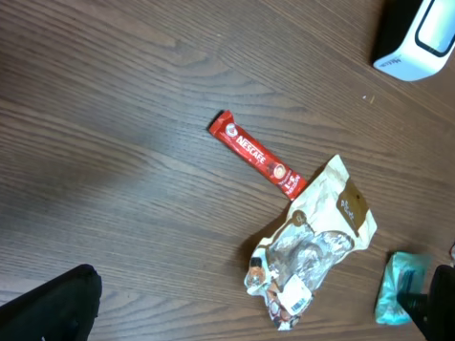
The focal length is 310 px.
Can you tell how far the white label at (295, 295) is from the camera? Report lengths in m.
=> The white label at (295, 295) lies at roughly 0.419 metres from the camera.
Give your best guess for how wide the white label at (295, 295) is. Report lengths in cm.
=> The white label at (295, 295) has a width of 3.8 centimetres.
